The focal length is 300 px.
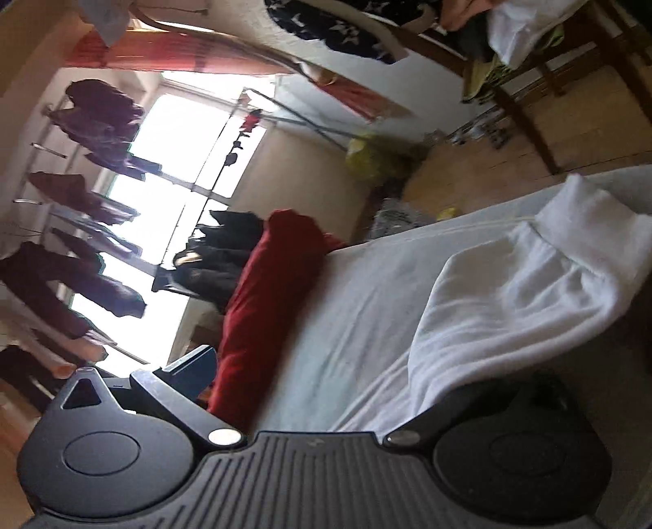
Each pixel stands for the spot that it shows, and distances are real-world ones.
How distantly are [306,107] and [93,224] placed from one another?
1755 millimetres

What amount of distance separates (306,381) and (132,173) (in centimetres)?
212.3

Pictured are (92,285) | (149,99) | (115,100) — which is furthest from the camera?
(149,99)

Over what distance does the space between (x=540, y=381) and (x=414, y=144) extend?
76.91 inches

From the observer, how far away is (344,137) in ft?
6.55

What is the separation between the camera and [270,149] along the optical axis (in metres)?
2.32

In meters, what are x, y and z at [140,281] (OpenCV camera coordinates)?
(-1.474, 0.018, 2.284)

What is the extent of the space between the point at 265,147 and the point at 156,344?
75.11 inches

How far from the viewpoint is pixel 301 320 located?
1.861 feet

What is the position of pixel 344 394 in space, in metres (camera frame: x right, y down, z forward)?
(0.025, 0.097, 0.242)

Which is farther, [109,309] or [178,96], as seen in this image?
[178,96]

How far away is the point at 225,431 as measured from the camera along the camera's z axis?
60 mm

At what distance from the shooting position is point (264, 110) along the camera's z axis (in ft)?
6.96

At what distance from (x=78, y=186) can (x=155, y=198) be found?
3.448 feet

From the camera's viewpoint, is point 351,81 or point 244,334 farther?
point 351,81

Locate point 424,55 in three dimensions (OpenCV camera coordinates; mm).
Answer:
(245, -501, 510)

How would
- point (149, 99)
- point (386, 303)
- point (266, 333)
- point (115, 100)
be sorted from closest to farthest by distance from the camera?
1. point (386, 303)
2. point (266, 333)
3. point (115, 100)
4. point (149, 99)

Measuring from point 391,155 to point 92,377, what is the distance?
6.739ft

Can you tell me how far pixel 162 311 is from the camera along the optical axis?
92.15 inches

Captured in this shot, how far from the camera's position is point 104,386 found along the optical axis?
0.07 meters

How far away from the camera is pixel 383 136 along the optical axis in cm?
180.4

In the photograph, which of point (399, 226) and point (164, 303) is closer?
point (399, 226)

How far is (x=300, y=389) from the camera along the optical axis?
1.222 ft
